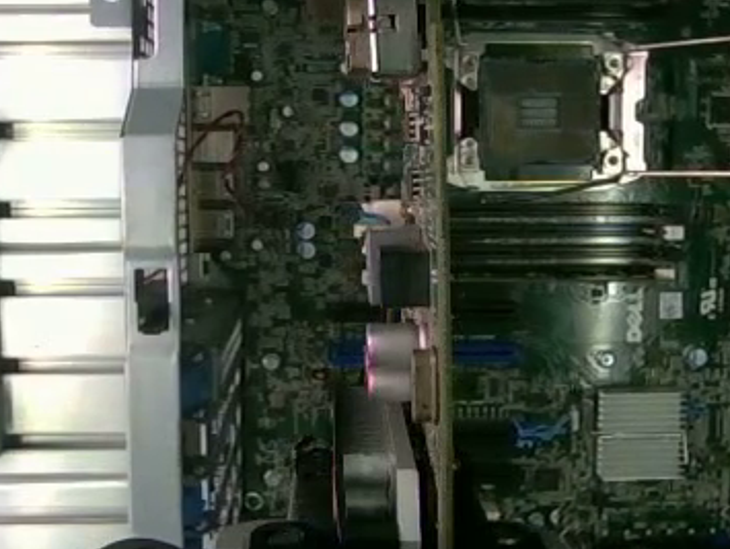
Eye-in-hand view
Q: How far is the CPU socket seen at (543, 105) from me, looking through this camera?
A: 38.8 centimeters
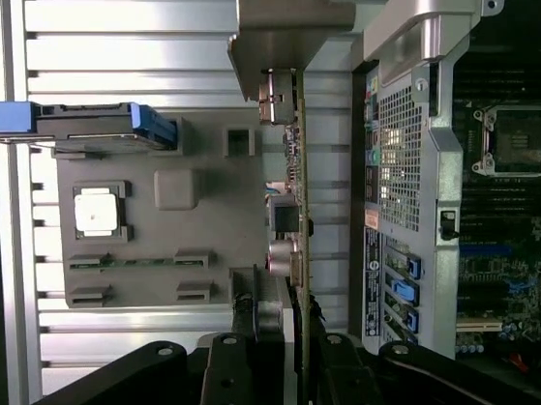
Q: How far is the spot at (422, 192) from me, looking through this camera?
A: 27.6 centimeters
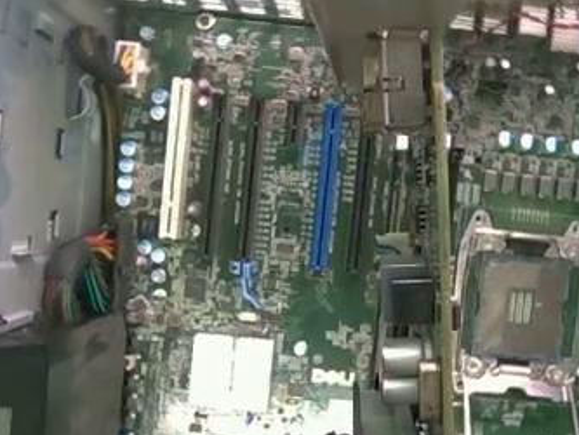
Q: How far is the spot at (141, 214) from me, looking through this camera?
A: 38.9 centimeters
